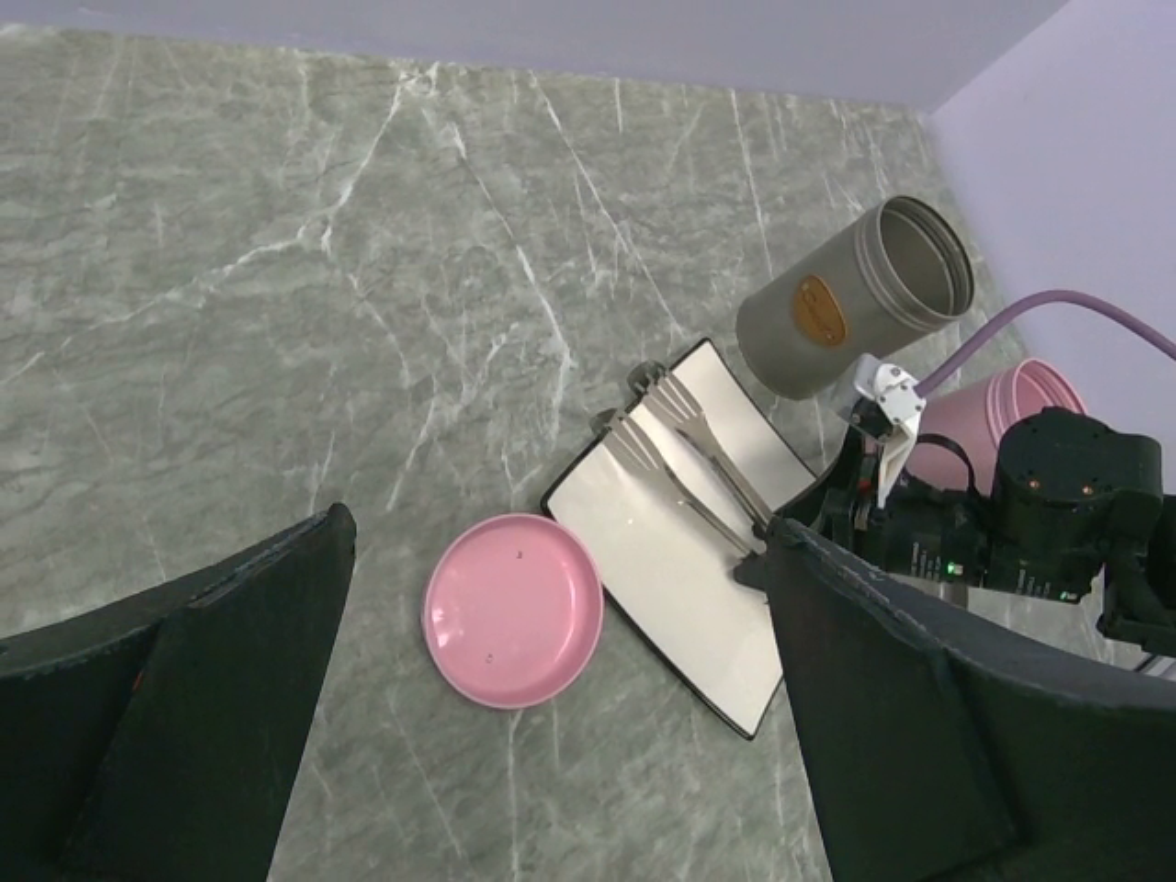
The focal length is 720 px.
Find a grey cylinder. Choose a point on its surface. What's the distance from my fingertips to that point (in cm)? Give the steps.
Where the fingertips would meet: pixel (557, 531), depth ≈ 14.9 cm
Grey cylinder: pixel (888, 283), depth ≈ 49.9 cm
Forward = object depth − fingertip depth = 49.9 − 14.9 = 35.0 cm
Right of the fingertips ≈ 21.7 cm
Down from the fingertips ≈ -13.0 cm
Straight-line distance = √(forward² + right² + down²) = √(35.0² + 21.7² + (-13.0)²) = 43.2 cm
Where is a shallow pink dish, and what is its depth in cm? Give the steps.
Pixel: (511, 616)
Edges: (471, 696), (557, 524)
Size in pixels = √((557 − 471)² + (696 − 524)²) = 192 px
Actual size ≈ 11.3 cm
Depth = focal length × actual size ÷ size in pixels = 720 × 11.3 ÷ 192 = 42.4 cm
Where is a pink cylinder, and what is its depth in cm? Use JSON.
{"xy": [978, 412], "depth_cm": 53.2}
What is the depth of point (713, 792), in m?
0.477
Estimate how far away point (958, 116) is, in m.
0.921
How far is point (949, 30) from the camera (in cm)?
78.1
